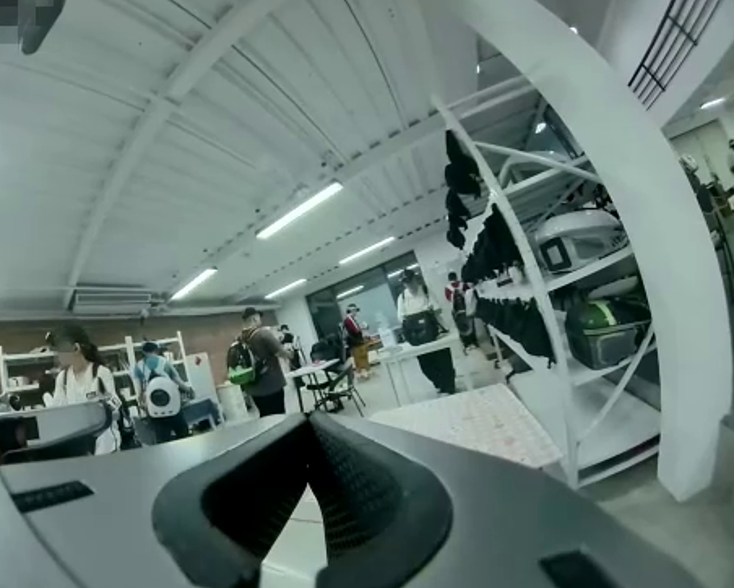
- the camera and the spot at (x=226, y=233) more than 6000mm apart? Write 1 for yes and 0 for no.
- 0
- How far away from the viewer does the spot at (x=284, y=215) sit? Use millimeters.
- The depth is 2600mm.
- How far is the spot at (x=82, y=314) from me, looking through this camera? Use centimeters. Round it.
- About 235cm from the camera.
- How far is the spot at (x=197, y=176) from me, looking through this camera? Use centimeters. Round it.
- Maybe 184cm.
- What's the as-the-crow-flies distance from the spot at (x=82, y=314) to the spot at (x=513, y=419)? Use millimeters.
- I'd say 5411mm.
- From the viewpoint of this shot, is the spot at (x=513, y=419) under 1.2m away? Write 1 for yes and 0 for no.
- 1
